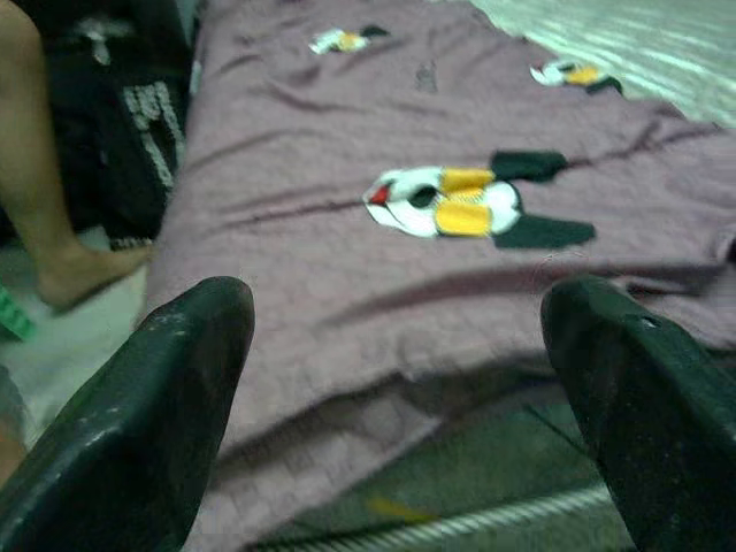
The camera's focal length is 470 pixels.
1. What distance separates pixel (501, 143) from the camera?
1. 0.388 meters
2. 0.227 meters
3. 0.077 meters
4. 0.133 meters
1
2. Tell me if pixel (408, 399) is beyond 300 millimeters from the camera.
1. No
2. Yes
1
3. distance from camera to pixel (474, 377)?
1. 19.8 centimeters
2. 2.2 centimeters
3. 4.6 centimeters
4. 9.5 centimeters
1
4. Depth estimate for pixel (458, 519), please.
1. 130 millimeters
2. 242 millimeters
2
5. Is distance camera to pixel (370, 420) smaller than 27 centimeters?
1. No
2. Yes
2
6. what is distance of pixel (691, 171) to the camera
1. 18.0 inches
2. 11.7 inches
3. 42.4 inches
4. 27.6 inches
2
